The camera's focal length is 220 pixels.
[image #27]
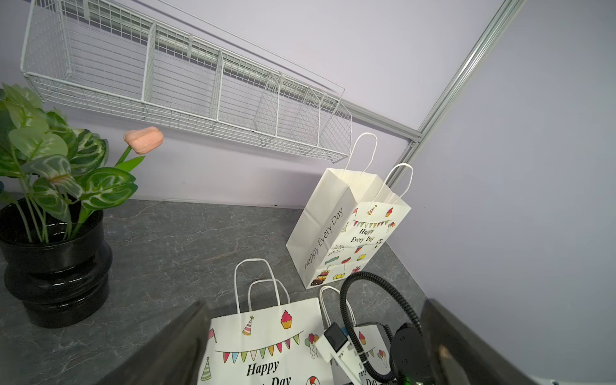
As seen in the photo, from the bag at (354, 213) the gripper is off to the left.
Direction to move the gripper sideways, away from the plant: right.
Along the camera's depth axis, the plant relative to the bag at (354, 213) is closer.
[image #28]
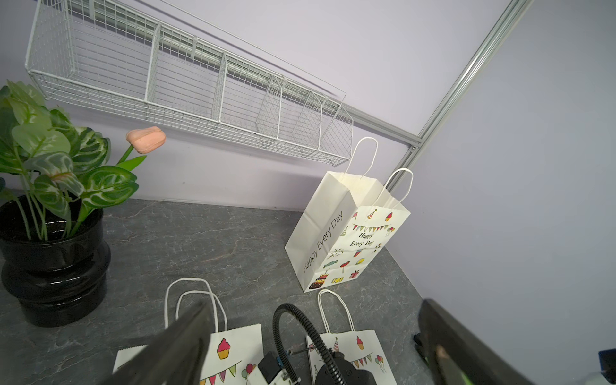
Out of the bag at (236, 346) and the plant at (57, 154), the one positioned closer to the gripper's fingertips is the plant.
